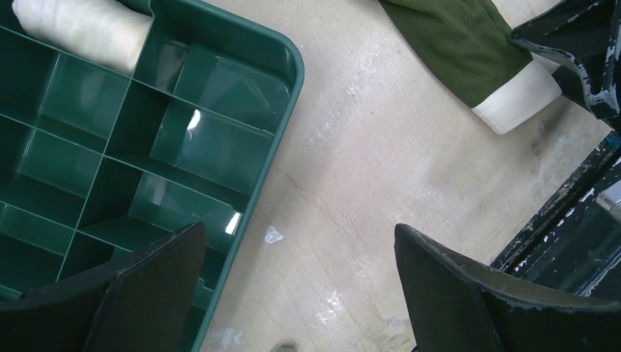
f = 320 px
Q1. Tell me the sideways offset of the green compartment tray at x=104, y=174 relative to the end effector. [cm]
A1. Left: 15.2cm

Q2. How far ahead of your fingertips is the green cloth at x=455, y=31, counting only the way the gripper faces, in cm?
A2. 19.0cm

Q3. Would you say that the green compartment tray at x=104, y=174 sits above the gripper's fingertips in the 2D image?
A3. Yes

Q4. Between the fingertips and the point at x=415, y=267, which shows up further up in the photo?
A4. The fingertips

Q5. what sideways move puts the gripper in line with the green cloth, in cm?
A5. Right: 12.7cm

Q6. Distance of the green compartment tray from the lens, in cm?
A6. 23.8cm

